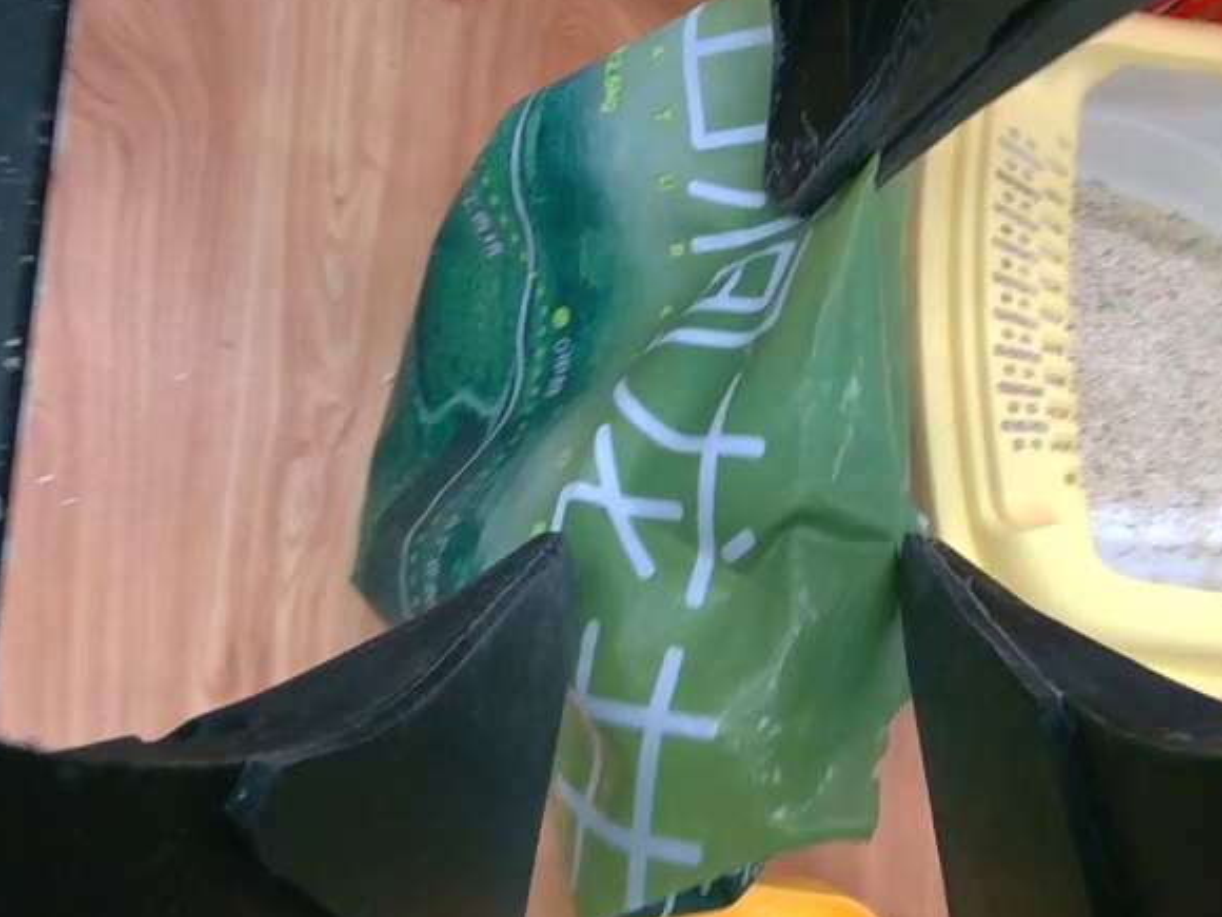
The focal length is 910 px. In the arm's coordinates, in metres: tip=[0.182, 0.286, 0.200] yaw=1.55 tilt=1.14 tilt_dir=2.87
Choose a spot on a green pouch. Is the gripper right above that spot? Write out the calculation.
Green pouch: pixel (645, 405)
Where the gripper would land: (702, 561)
Gap right in the image ≈ -0.006 m
Gap up in the image ≈ 0.029 m
Image right, in the arm's axes = (cos(yaw), sin(yaw)) = (cos(1.55), sin(1.55)) = (0.021, 1.000)
Image up, in the arm's axes = (-sin(yaw), cos(yaw)) = (-1.000, 0.021)
Move = gap right × image right + gap up × image up = -0.006 × (0.021, 1.000) + 0.029 × (-1.000, 0.021) = (-0.029, -0.005) m
Target = tip + move = (0.182, 0.286) + (-0.029, -0.005) = (0.153, 0.281) m
Length of the move = √((-0.029)² + (-0.005)²) = 0.029 m
Lined up (within 0.02 m)? 0.029 ≥ 0.02, so no
